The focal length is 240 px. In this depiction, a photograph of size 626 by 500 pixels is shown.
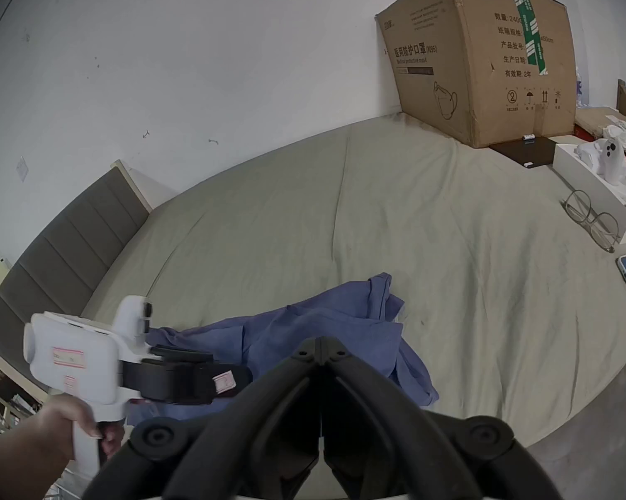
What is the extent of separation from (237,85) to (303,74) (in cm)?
30.2

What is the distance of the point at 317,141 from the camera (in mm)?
920

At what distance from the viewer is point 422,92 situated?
2.212ft

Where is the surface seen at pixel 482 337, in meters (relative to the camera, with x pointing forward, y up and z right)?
(0.211, -0.102, 0.191)

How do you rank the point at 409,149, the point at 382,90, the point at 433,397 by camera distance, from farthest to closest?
the point at 382,90, the point at 409,149, the point at 433,397

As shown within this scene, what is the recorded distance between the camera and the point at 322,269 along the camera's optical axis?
14.84 inches

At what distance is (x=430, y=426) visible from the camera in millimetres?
47

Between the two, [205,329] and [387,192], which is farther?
[387,192]

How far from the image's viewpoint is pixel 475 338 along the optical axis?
0.214 metres

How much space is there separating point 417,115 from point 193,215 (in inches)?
38.36

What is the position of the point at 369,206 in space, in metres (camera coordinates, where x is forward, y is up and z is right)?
(0.458, 0.087, 0.114)

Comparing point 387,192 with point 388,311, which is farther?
point 387,192

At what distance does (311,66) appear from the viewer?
827mm

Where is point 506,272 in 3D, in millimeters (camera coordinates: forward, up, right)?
(251, -34, 265)

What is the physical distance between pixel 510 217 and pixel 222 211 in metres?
0.747

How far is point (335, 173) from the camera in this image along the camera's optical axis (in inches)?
24.49

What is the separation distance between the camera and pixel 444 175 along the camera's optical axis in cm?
45.9

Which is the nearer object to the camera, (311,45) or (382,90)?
(311,45)

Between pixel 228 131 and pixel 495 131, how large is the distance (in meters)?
1.092

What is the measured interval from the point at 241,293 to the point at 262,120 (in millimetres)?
904

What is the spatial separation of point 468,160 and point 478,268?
349 mm

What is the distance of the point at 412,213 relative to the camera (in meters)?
0.402

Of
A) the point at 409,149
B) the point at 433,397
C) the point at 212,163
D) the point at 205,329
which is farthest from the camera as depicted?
the point at 212,163
